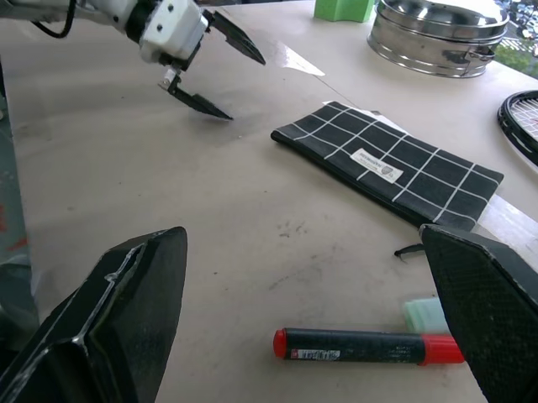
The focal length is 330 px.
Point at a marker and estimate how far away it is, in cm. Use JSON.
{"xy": [367, 346], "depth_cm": 19.7}
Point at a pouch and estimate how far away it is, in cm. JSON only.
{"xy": [388, 166], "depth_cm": 33.3}
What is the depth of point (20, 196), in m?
0.279
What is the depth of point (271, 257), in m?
0.248
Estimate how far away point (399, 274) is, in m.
0.248
